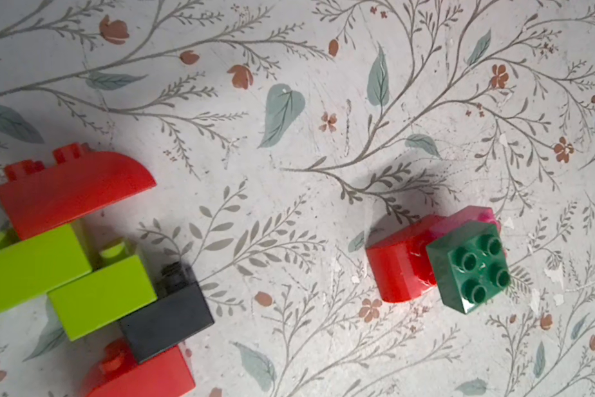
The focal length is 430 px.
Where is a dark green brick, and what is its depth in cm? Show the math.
Pixel: (465, 255)
Edge pixels: (436, 278), (504, 255)
Size in pixels = √((504 − 436)² + (278 − 255)²) = 72 px
True size ≈ 3.5 cm
Depth = focal length × true size / size in pixels = 430 × 3.5 / 72 = 20.9 cm
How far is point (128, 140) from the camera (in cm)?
19.1
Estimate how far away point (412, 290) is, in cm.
23.6
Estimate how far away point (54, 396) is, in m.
0.182
